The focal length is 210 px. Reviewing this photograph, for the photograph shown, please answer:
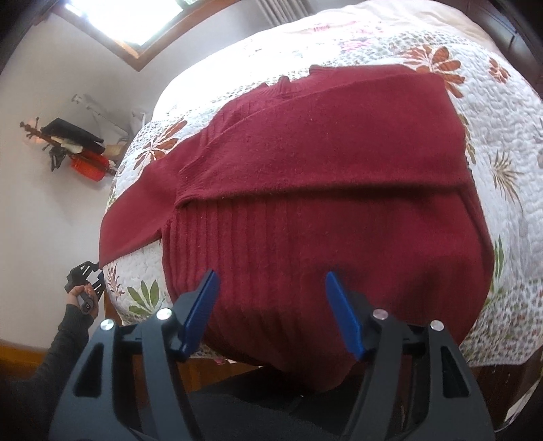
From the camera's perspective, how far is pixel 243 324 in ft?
0.77

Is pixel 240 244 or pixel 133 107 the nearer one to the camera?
pixel 240 244

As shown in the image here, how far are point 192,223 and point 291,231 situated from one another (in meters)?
0.16

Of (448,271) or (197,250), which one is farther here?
(197,250)

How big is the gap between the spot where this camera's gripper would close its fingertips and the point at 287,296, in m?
0.09

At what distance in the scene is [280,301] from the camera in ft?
0.68

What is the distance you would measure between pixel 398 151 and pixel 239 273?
0.23 meters

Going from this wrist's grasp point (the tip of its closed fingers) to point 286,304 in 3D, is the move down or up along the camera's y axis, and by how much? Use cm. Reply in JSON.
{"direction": "down", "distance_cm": 4.8}

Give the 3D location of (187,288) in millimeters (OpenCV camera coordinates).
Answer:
(-128, 97, 278)

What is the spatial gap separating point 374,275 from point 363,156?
0.12 meters

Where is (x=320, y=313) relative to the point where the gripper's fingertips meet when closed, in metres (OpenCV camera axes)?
(0.045, 0.054, 0.060)

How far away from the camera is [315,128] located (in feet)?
0.74

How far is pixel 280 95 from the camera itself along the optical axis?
273 mm

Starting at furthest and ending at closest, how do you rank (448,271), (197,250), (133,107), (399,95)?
1. (133,107)
2. (197,250)
3. (399,95)
4. (448,271)

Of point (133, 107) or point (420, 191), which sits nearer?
point (420, 191)

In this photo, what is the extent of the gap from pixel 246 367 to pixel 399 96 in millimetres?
1457

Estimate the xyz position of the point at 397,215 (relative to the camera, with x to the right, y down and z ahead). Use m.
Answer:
(0.120, -0.007, 0.178)

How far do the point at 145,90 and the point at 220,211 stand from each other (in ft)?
7.69

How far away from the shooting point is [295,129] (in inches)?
9.33

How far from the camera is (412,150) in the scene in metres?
0.18

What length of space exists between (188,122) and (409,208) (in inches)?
17.23

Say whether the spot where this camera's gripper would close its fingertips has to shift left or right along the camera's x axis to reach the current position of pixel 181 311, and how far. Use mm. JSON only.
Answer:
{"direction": "left", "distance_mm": 42}

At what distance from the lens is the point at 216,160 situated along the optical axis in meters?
0.29

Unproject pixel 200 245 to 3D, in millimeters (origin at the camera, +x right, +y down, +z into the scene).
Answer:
(-105, 32, 281)

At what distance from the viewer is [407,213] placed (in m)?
0.17

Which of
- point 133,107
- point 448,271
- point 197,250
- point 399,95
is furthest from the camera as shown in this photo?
point 133,107

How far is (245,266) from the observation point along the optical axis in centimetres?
23.4
